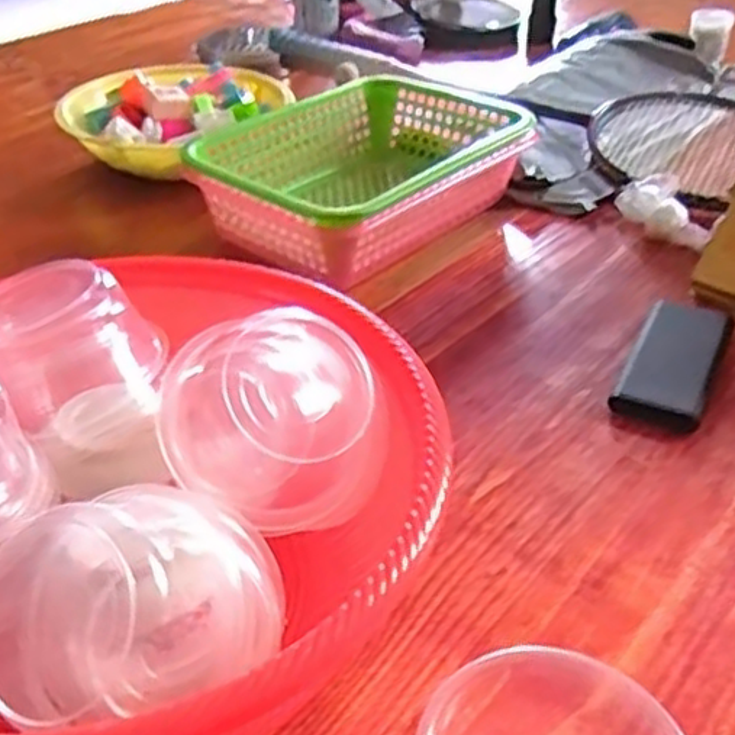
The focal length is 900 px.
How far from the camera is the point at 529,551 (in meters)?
0.55

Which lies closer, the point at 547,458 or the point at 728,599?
the point at 728,599

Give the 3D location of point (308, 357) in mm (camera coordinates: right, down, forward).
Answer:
(-36, -6, 542)

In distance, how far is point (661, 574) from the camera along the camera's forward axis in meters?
0.54

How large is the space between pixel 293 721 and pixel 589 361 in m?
0.38

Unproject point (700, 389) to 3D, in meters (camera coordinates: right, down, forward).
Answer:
(0.240, 0.016, 0.654)

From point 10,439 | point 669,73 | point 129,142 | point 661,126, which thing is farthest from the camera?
point 669,73

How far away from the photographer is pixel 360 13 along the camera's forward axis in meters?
1.40

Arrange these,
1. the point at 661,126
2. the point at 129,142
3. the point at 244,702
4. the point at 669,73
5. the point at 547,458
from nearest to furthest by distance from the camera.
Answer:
1. the point at 244,702
2. the point at 547,458
3. the point at 129,142
4. the point at 661,126
5. the point at 669,73

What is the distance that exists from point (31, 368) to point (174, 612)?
0.620ft

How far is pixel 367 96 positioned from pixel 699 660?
2.272 ft

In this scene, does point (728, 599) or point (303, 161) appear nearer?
point (728, 599)

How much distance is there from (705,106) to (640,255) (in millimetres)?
338

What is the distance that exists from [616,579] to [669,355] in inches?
8.52

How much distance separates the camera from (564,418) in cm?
65.1

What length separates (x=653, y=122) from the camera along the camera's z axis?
1033 millimetres

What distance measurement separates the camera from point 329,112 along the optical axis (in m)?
0.95

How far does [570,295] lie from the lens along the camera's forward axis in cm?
79.6

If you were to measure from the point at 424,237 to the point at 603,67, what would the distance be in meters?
0.50

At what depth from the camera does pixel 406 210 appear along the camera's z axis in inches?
30.72

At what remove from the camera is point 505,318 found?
764 mm

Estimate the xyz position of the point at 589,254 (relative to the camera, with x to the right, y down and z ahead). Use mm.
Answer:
(209, -106, 853)

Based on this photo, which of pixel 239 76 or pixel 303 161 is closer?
pixel 303 161
